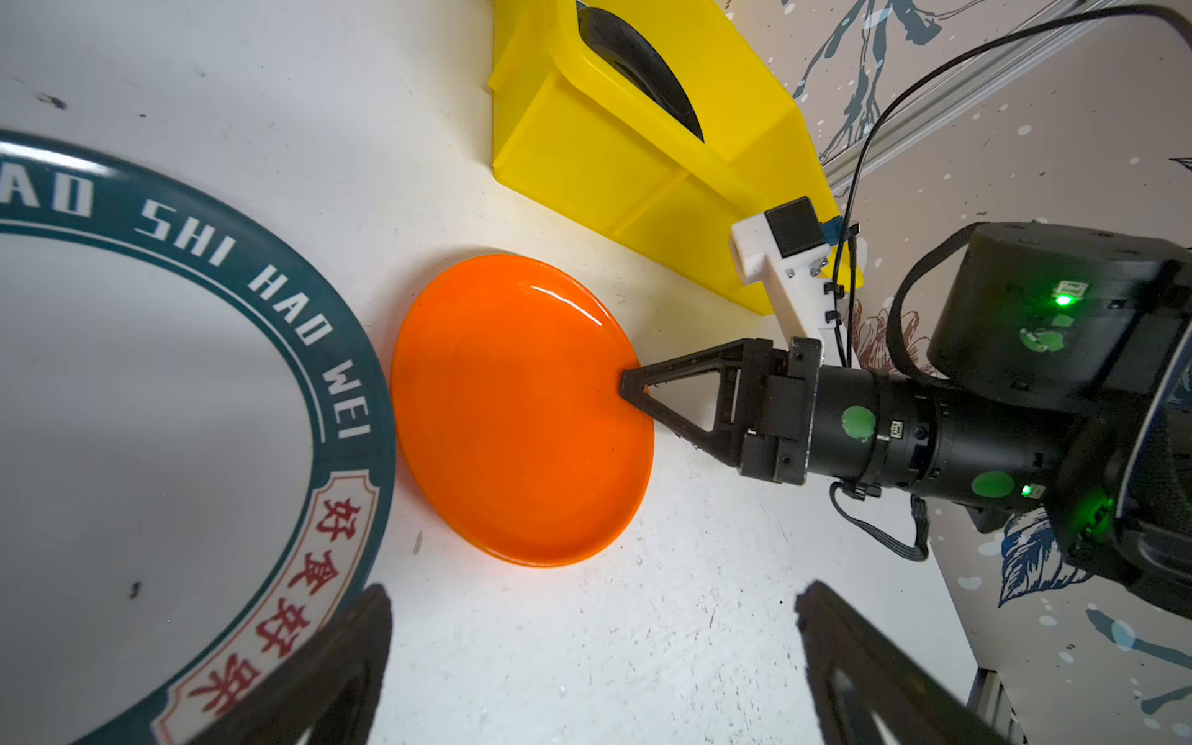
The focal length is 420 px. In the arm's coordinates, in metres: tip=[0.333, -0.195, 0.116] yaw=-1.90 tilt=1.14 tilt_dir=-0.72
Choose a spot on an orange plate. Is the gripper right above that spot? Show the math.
Orange plate: at (528, 448)
Going straight down, the gripper lands at: (425, 610)
Offset right in the image ≈ 0.036 m
Offset up in the image ≈ 0.068 m
Image right, in the arm's axes = (cos(yaw), sin(yaw)) = (cos(-1.90), sin(-1.90)) = (-0.323, -0.946)
Image up, in the arm's axes = (-sin(yaw), cos(yaw)) = (0.946, -0.323)
Move = offset right · image right + offset up · image up = 0.036 · (-0.323, -0.946) + 0.068 · (0.946, -0.323) = (0.053, -0.056) m
Target = tip + move = (0.333, -0.195) + (0.053, -0.056) = (0.386, -0.251) m
Length of the move = √(0.053² + (-0.056)²) = 0.077 m
Lined up (within 0.02 m)? 0.077 ≥ 0.02, so no
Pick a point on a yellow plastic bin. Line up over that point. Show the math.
Yellow plastic bin: at (590, 148)
Going straight down, the gripper lands at: (425, 610)
Offset right in the image ≈ 0.027 m
Offset up in the image ≈ 0.219 m
Image right, in the arm's axes = (cos(yaw), sin(yaw)) = (cos(-1.90), sin(-1.90)) = (-0.323, -0.946)
Image up, in the arm's axes = (-sin(yaw), cos(yaw)) = (0.946, -0.323)
Move = offset right · image right + offset up · image up = 0.027 · (-0.323, -0.946) + 0.219 · (0.946, -0.323) = (0.198, -0.096) m
Target = tip + move = (0.333, -0.195) + (0.198, -0.096) = (0.531, -0.291) m
Length of the move = √(0.198² + (-0.096)²) = 0.220 m
Lined up before moving (within 0.02 m)? 0.220 ≥ 0.02, so no
